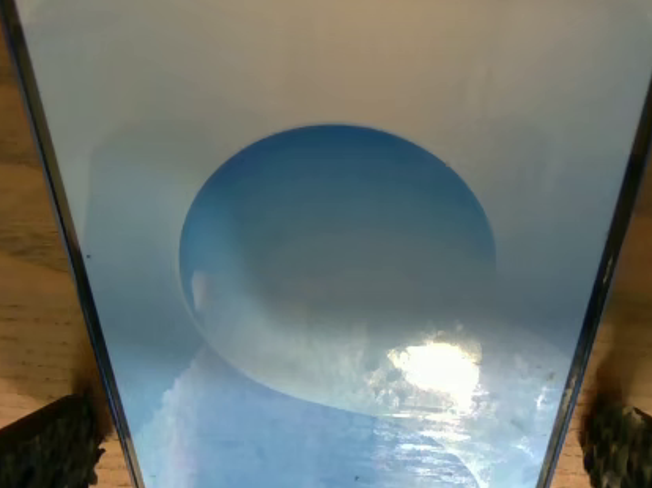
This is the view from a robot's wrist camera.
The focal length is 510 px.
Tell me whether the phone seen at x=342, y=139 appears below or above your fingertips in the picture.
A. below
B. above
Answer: B
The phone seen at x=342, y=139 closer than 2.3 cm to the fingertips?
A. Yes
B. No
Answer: B
